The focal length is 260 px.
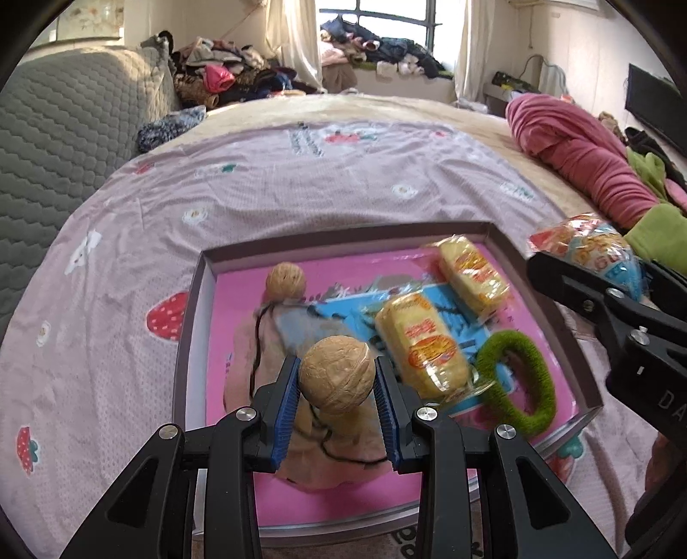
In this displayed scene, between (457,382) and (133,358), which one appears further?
(133,358)

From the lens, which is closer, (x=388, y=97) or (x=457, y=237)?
(x=457, y=237)

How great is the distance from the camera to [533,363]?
0.522ft

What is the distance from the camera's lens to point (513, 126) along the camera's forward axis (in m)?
0.598

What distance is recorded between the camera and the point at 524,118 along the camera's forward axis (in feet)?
1.712

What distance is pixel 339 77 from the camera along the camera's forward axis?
1.777 metres

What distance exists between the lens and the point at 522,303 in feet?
0.709

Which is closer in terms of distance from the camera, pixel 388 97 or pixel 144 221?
pixel 144 221

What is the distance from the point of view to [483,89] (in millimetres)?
1923

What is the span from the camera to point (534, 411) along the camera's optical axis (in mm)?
144

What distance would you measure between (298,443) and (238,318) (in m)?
0.118

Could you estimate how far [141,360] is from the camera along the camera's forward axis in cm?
17.6

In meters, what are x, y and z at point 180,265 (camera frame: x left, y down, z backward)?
(0.169, -0.030, -0.244)

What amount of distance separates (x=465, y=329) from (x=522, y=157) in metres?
0.719

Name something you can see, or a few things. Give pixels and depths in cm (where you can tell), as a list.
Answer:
- fuzzy green ring [518, 383]
- pink printed floor [223, 313]: 21.0 cm
- black cord [258, 351]
- round tan walnut [337, 375]: 10.1 cm
- pink strawberry-print sheet [301, 172]: 35.8 cm

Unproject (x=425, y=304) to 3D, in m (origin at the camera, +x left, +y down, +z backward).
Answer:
(-0.062, 0.007, -0.184)

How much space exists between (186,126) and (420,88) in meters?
2.326

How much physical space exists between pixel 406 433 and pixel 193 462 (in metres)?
0.068
